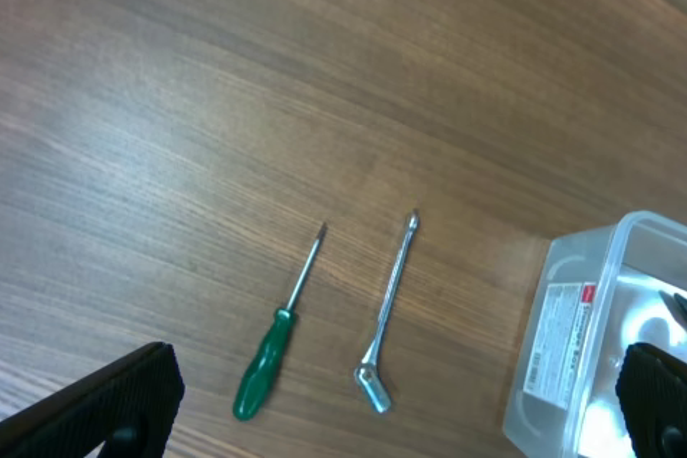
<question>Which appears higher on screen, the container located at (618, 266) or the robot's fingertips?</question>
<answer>The container located at (618, 266).</answer>
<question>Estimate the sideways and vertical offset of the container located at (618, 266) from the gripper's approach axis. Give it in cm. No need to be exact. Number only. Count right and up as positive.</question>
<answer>[13, -9]</answer>
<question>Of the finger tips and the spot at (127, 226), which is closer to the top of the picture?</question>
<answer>The spot at (127, 226).</answer>
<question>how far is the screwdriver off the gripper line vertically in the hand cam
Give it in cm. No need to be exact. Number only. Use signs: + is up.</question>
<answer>-17</answer>
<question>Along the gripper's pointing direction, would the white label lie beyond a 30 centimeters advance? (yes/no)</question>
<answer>No.</answer>
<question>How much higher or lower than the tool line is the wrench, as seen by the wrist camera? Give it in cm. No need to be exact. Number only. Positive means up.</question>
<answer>-18</answer>
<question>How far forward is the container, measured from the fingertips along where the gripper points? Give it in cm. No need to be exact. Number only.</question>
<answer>17</answer>
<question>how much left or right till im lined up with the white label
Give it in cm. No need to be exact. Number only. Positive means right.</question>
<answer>11</answer>
